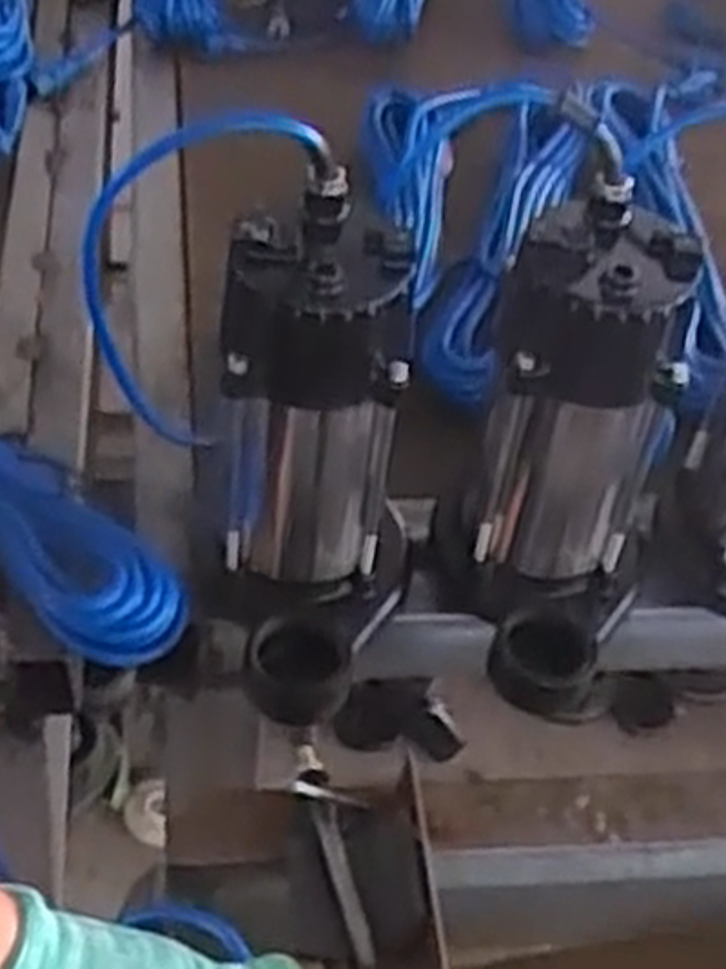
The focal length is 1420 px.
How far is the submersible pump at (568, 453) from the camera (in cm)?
73.5
